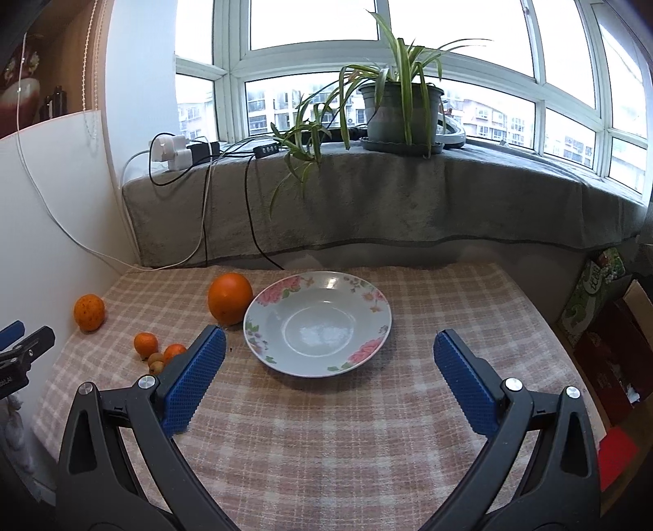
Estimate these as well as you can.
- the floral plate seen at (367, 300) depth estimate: 12.9 in
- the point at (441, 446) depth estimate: 6.4 in
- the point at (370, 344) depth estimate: 10.2 in
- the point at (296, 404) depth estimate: 8.8 in
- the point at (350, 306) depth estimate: 13.2 in
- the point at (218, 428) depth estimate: 7.6 in
